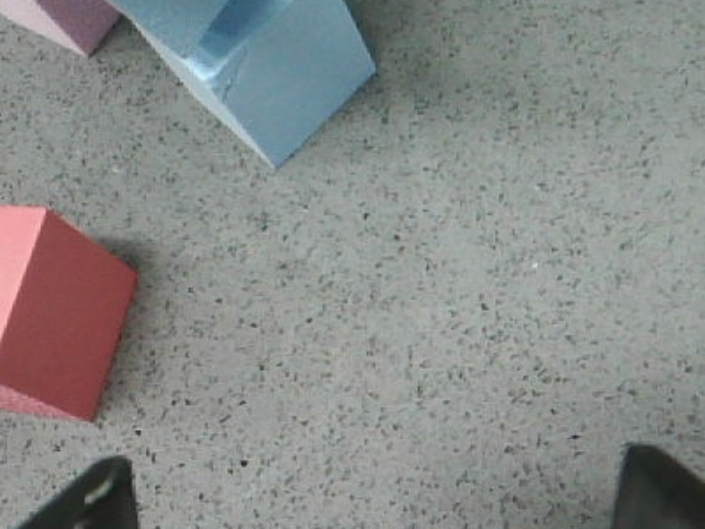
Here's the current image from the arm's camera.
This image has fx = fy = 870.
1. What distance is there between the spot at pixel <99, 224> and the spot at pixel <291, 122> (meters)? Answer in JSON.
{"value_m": 0.10}
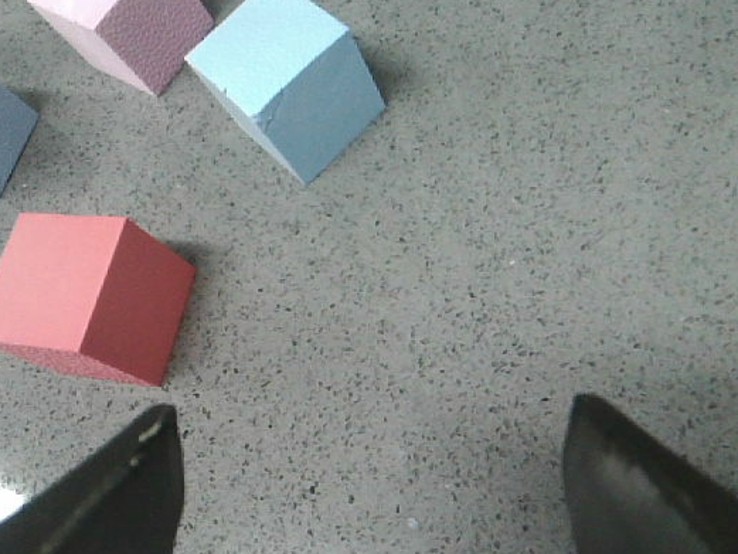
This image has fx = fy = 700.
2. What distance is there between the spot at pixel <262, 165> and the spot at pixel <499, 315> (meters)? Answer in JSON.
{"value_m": 0.15}
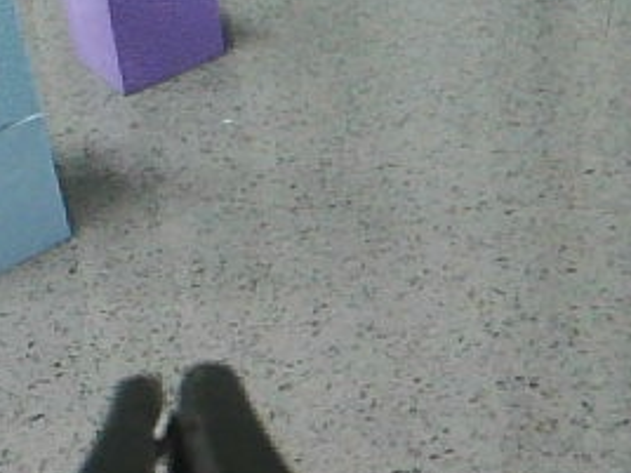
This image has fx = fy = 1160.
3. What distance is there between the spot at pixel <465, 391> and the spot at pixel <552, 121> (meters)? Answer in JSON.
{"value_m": 0.17}
